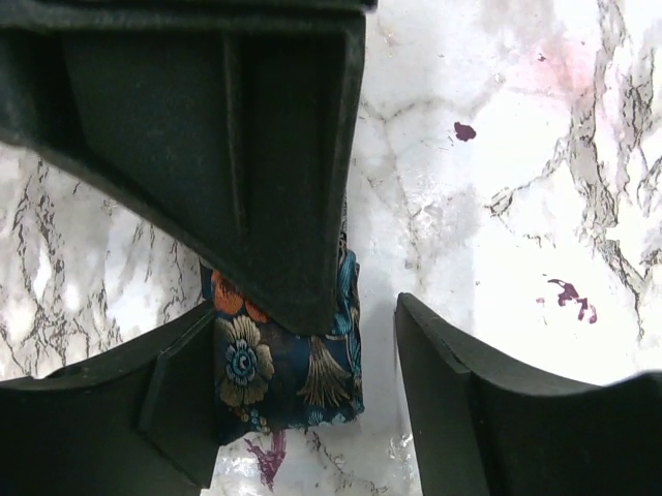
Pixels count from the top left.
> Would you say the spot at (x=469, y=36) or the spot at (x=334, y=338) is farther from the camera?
The spot at (x=469, y=36).
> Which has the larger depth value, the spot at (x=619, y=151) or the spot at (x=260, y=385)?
The spot at (x=619, y=151).
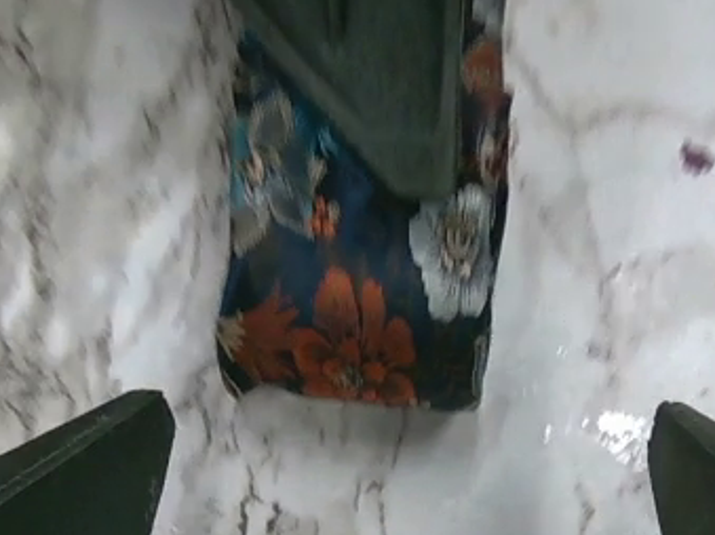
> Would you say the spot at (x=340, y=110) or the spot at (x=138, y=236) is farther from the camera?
The spot at (x=138, y=236).
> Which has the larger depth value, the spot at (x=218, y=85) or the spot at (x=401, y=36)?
The spot at (x=218, y=85).
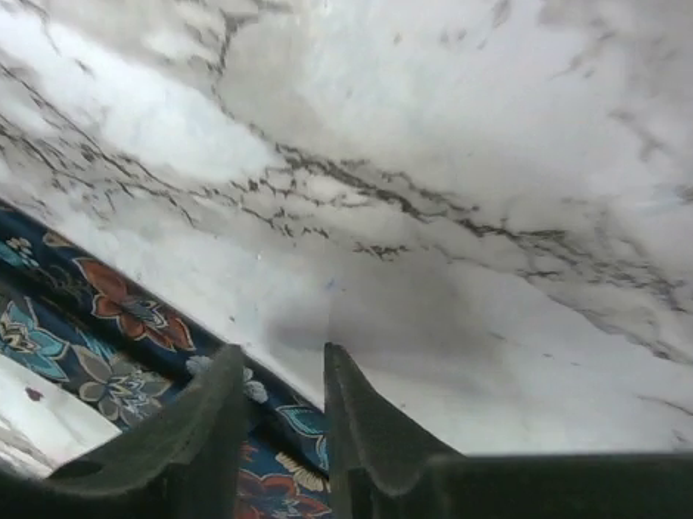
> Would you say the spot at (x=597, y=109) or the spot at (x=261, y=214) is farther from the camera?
The spot at (x=261, y=214).
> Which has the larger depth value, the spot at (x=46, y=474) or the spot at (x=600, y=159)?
The spot at (x=46, y=474).
